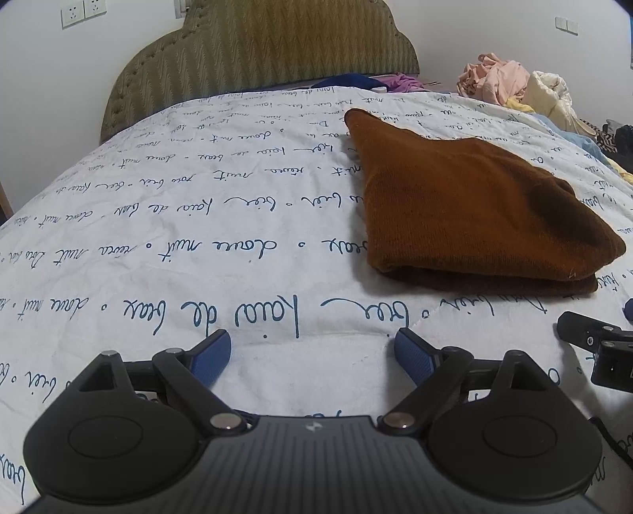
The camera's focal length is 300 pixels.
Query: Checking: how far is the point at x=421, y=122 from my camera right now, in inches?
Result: about 18.2 inches
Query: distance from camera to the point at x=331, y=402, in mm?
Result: about 129 millimeters
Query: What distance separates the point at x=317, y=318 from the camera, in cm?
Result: about 16.4 centimeters
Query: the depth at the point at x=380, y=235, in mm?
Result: about 176 millimeters
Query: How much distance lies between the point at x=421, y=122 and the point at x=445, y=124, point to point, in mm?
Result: about 49 millimeters
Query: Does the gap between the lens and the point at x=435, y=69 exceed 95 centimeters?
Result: yep
